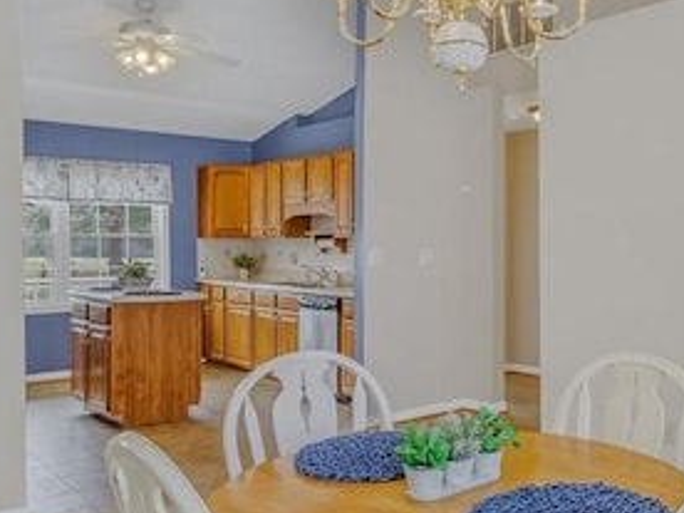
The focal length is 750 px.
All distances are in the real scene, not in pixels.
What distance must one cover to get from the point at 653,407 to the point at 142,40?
13.5ft

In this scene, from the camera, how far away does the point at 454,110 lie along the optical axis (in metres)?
5.41

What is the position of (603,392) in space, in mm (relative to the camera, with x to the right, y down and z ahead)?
(1389, 728, 3757)

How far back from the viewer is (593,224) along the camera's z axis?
3.82m

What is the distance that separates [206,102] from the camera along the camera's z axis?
748 cm

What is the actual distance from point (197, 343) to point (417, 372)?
1565 mm

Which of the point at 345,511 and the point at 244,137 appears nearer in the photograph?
the point at 345,511

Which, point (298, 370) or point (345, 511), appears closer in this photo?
point (345, 511)

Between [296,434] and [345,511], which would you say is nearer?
[345,511]

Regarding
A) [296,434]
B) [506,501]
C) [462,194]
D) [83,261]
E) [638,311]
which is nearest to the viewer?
[506,501]

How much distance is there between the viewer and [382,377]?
5.08m

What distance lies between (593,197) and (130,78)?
14.6 ft

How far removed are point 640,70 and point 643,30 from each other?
20 centimetres

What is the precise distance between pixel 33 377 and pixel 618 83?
5852 millimetres

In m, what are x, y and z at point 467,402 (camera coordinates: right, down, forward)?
(0.94, 1.08, 5.41)

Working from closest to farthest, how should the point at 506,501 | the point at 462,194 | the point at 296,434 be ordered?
the point at 506,501, the point at 296,434, the point at 462,194

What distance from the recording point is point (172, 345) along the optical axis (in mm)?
5528

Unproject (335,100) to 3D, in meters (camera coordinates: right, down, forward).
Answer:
(0.00, -1.49, 7.34)

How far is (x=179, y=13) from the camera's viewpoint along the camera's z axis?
18.2 ft

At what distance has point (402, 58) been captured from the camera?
5150 mm

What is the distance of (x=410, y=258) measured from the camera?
17.1 ft

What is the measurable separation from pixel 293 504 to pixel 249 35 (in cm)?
494

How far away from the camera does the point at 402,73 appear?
5153 millimetres
